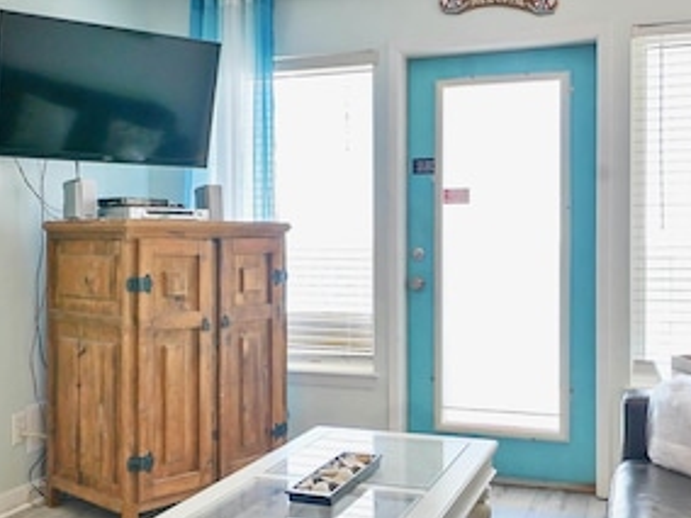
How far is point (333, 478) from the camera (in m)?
2.129
